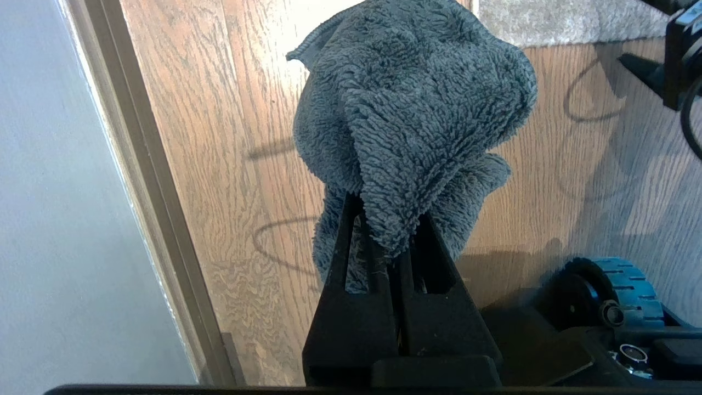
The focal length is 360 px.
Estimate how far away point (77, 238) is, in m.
0.36
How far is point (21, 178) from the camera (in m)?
0.30
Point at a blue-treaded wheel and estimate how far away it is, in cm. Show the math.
Location: (600, 280)
Edges: (551, 292), (655, 292)
Size in the image = 655 - 551 = 104 px
True size ~ 13.4 cm
Depth = focal length * true size / size in the image = 360 * 13.4 / 104 = 46.4 cm
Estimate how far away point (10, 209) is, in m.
0.30
